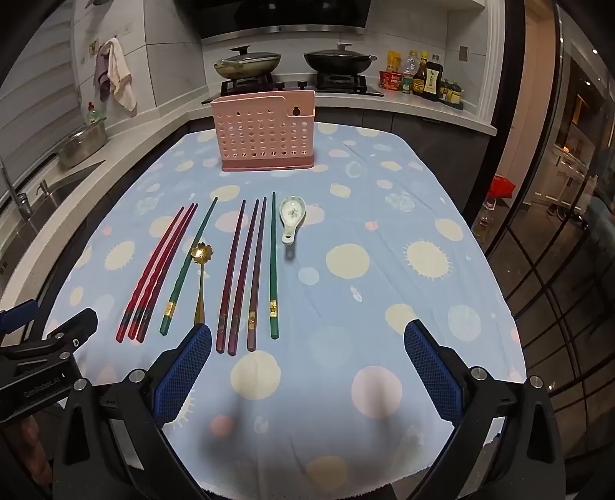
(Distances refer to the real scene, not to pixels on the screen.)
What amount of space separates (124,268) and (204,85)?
4.392 ft

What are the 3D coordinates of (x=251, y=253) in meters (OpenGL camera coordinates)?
(-0.071, 0.006, -0.286)

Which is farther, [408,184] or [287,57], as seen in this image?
[287,57]

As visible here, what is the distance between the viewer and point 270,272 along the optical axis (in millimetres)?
266

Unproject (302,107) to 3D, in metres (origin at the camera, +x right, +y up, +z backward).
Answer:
(-0.013, 0.288, -0.390)

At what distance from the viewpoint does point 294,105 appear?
15.22 inches

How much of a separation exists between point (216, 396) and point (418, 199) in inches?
15.81

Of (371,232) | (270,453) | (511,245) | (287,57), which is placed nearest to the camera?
(270,453)

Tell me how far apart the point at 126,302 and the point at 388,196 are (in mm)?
417

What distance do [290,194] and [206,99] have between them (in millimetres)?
951

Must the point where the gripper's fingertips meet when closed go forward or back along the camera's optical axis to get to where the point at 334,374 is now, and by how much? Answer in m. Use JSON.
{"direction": "forward", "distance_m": 0.061}

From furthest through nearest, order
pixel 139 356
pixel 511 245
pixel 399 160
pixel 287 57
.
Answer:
pixel 511 245 → pixel 287 57 → pixel 399 160 → pixel 139 356

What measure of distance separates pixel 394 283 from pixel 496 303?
0.485 ft

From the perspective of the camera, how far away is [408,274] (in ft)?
0.869

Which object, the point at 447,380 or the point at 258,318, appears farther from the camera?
the point at 258,318

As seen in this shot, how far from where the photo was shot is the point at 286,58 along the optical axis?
3.233ft

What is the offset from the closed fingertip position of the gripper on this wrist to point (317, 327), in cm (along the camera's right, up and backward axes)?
(0.7, -2.9, -9.3)

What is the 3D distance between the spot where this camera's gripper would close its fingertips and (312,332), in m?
0.095

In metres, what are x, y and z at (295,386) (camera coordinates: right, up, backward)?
(-0.012, -0.109, -0.183)

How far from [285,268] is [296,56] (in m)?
1.343

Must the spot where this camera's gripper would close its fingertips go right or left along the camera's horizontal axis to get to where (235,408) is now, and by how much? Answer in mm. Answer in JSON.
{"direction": "left", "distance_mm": 64}

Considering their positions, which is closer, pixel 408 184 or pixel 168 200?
pixel 168 200

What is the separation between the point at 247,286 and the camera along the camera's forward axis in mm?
253

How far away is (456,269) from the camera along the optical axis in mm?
270

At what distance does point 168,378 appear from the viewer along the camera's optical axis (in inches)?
2.57

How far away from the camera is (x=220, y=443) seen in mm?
143

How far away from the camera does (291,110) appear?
394 millimetres
